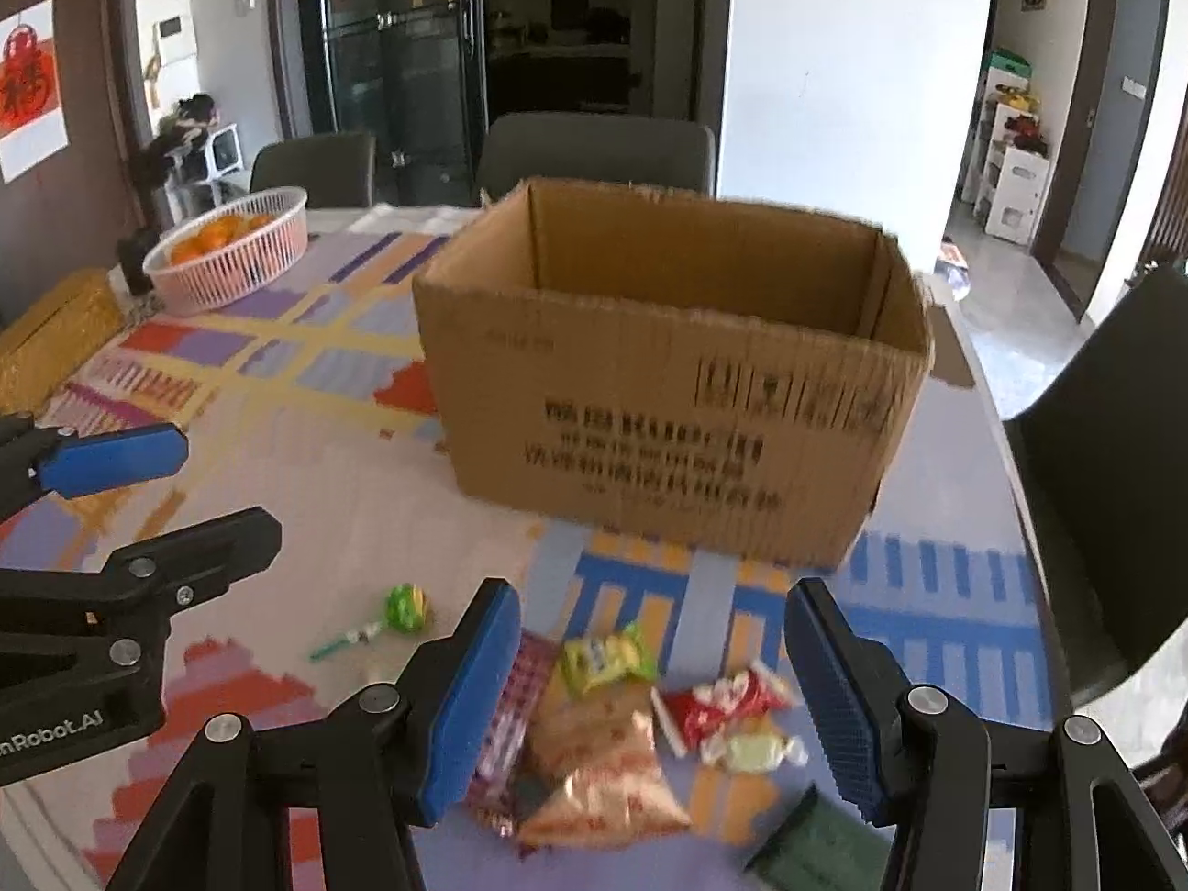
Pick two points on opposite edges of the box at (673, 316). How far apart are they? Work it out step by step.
Physical size ≈ 20.8 cm
Edges: (631, 535), (697, 192)
Apparent size = √((697 - 631)² + (535 - 192)²) = 349 px
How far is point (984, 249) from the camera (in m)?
2.731
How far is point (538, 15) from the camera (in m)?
2.943
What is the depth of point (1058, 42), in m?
2.138
